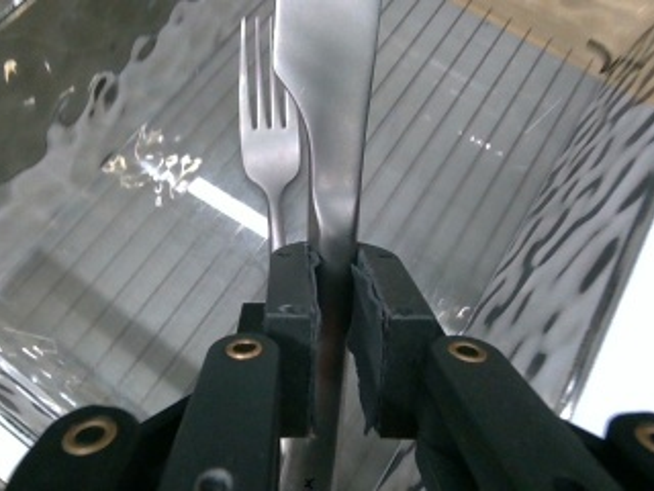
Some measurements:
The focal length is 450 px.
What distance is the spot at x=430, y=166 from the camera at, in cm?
About 18.5cm from the camera.
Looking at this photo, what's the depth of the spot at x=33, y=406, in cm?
The depth is 14.0cm.
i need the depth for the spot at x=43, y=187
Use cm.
14.3cm or so.
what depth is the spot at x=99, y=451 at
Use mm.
About 50mm.
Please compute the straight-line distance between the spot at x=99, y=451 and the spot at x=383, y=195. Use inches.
Estimated: 5.7in.
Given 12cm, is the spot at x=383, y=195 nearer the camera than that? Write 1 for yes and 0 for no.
0
